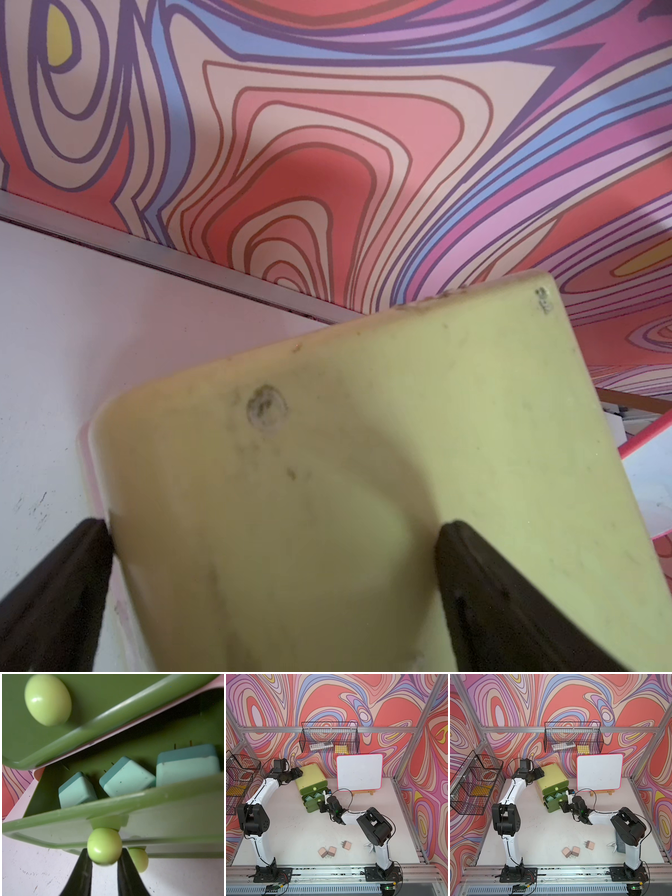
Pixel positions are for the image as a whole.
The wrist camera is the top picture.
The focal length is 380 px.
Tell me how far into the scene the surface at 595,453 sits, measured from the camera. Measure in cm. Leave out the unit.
16.4
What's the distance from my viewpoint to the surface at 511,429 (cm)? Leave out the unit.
13.6
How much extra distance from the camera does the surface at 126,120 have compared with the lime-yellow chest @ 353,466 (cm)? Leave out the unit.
12.5
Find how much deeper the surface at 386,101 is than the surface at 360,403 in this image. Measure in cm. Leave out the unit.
12.6
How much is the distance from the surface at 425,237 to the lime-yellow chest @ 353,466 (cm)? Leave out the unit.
28.0
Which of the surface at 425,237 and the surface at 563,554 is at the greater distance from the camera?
surface at 425,237
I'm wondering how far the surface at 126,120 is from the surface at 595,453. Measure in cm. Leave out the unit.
29.6
